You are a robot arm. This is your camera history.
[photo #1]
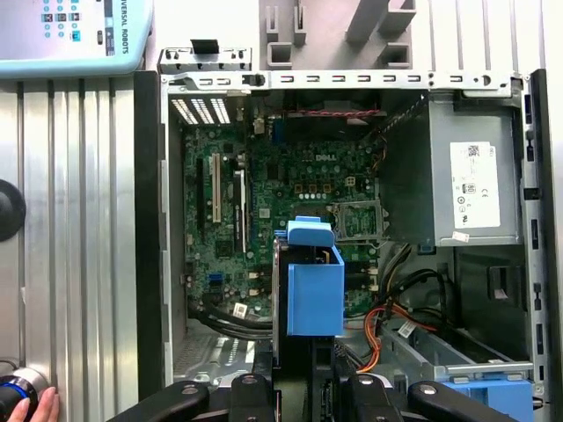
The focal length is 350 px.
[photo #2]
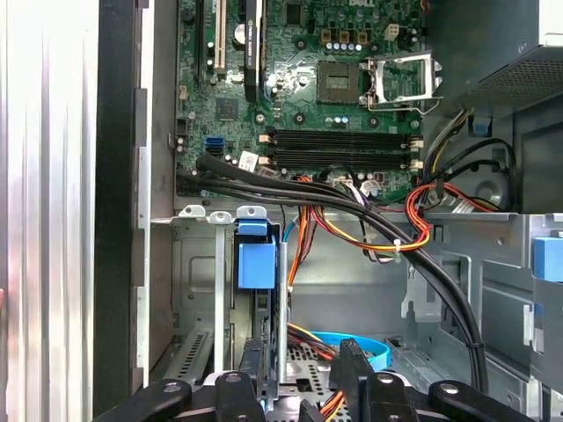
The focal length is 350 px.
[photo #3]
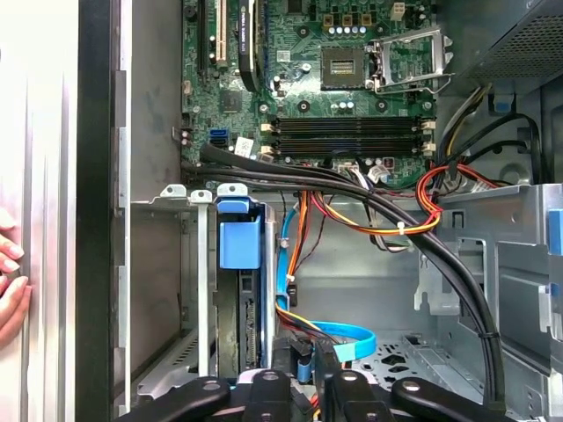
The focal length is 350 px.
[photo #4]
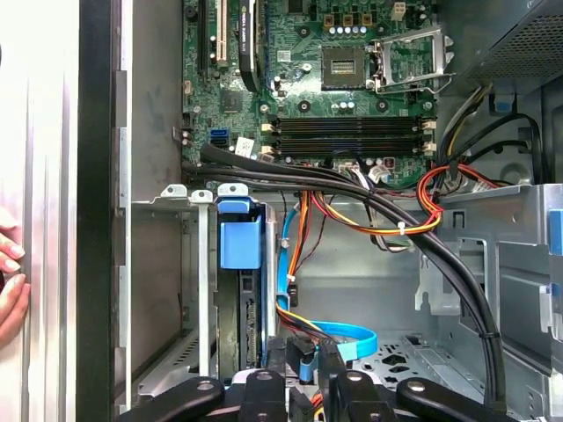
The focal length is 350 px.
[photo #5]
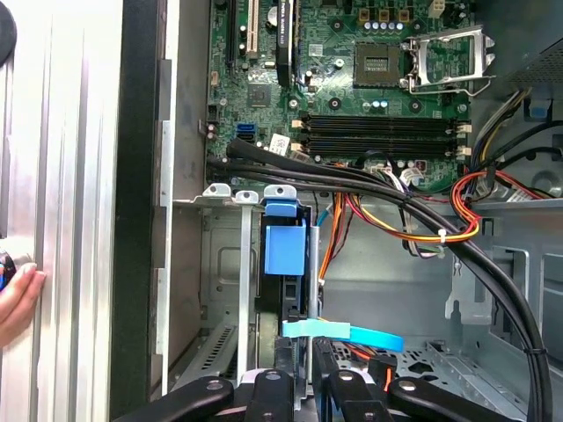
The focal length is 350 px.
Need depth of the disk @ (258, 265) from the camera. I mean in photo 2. 20.6 centimeters.
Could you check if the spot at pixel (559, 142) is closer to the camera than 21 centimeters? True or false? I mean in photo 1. False.
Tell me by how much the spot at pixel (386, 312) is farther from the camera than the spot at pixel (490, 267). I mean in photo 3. 11.2 centimeters.
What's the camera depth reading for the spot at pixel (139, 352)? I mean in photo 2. 19.1 centimeters.
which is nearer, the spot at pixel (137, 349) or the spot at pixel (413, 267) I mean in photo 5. The spot at pixel (137, 349).
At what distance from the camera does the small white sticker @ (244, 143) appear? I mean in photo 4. 27.3 centimeters.
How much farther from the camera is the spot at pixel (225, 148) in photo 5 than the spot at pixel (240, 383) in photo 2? 23.3 centimeters.
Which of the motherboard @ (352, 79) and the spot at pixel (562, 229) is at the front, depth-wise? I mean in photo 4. The spot at pixel (562, 229).
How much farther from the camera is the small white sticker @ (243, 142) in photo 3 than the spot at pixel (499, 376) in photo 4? 6.7 centimeters.
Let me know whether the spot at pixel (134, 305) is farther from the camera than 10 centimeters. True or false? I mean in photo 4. True.
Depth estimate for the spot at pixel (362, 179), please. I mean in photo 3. 29.4 centimeters.
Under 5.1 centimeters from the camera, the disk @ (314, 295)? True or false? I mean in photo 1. False.
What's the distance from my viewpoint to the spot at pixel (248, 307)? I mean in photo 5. 19.4 centimeters.
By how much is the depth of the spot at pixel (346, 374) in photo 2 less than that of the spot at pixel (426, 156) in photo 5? 18.7 centimeters.
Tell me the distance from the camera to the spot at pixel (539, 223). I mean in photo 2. 21.3 centimeters.
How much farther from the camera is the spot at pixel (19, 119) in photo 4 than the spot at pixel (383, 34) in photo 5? 4.9 centimeters.
